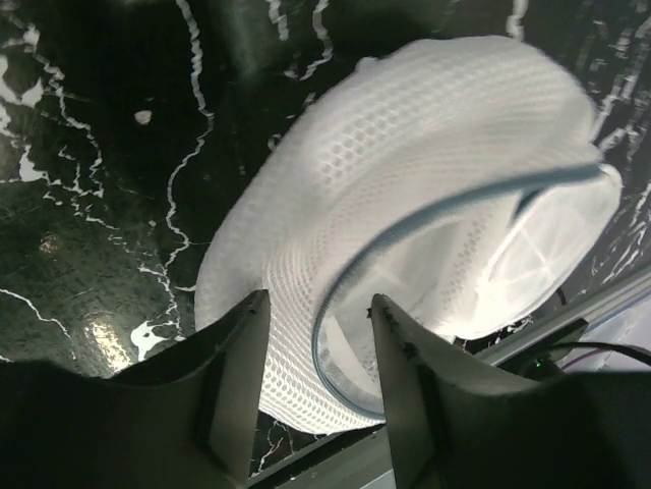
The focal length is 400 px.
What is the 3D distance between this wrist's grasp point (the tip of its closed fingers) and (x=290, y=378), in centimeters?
3.6

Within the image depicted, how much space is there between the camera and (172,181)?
14.1 cm

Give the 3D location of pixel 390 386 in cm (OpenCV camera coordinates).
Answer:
(1.8, 3.9, 11.1)

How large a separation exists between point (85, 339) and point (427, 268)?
17.3cm

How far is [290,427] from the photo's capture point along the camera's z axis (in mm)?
291

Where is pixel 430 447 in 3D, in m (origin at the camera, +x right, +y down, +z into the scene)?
(0.018, 0.035, 0.068)

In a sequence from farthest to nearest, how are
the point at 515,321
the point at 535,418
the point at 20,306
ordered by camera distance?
the point at 515,321 → the point at 20,306 → the point at 535,418

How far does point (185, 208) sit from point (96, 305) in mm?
54

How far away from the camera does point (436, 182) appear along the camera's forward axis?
0.131 metres

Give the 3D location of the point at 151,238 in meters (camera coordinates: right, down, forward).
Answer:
(-0.067, -0.004, 0.150)

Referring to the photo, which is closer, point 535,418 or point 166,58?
point 535,418

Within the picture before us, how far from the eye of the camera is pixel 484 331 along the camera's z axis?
318 millimetres

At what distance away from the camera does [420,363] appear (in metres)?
0.081

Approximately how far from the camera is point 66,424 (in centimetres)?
3.9

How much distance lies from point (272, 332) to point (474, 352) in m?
0.296

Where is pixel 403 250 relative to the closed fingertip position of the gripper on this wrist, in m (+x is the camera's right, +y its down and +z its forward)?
(0.044, -0.018, 0.069)

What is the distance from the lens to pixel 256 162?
153 mm

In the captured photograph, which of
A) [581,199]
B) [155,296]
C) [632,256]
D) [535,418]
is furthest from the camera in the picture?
[632,256]

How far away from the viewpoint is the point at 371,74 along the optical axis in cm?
12.0

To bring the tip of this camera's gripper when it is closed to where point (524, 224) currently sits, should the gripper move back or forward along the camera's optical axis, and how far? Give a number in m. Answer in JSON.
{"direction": "forward", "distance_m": 0.105}

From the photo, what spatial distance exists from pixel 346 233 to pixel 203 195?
0.058 meters

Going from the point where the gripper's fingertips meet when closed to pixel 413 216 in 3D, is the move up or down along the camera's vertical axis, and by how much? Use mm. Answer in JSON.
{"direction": "up", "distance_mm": 30}

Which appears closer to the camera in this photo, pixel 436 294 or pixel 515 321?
pixel 436 294

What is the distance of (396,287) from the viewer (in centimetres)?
23.4

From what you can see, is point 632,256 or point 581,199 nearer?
point 581,199

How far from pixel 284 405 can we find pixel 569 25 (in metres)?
0.221

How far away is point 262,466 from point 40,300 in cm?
23.0
